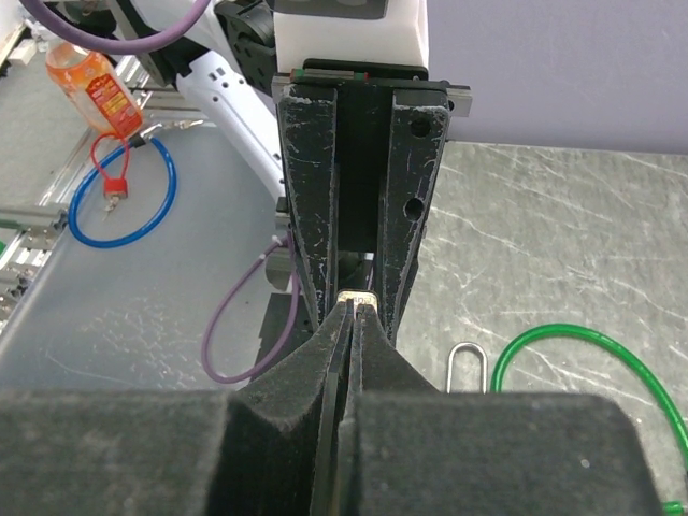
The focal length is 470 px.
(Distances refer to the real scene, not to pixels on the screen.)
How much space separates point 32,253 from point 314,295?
737 millimetres

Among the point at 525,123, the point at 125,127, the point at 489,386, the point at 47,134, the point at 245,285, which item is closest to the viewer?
the point at 489,386

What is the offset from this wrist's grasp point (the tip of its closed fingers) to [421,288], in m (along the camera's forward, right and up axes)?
(0.468, 0.101, -0.023)

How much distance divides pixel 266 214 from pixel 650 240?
546 mm

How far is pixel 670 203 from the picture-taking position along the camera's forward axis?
0.62 m

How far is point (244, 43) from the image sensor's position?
0.978 feet

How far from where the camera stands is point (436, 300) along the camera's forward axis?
60.5 cm

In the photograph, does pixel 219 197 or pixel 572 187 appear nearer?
pixel 572 187

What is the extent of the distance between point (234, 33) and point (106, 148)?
64.3 centimetres

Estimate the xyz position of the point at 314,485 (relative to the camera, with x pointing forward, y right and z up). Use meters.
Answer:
(0.061, -0.004, -0.030)

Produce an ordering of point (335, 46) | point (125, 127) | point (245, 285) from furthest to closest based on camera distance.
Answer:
point (125, 127) → point (245, 285) → point (335, 46)

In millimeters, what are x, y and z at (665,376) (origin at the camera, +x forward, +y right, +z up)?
(509, 369, -136)

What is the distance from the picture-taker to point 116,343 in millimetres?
643

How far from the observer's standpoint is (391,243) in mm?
187

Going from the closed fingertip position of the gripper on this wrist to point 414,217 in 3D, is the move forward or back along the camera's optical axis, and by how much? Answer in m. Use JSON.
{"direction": "forward", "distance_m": 0.038}

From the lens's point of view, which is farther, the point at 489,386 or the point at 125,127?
the point at 125,127

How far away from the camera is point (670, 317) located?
0.54 m

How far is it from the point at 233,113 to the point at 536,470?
0.51m

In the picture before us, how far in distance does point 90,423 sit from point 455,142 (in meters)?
0.76

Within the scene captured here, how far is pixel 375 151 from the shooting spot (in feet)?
0.60

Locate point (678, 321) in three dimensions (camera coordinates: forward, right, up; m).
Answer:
(0.539, 0.407, -0.078)

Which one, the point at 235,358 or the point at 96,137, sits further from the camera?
the point at 96,137

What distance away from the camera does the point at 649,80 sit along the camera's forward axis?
0.61 m

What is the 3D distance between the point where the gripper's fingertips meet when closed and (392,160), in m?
0.06

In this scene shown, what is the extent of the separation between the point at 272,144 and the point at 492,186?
35.1 centimetres

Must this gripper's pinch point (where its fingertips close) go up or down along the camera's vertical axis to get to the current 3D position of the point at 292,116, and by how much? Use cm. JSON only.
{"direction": "up", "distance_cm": 6.9}

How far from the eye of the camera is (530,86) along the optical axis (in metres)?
0.67
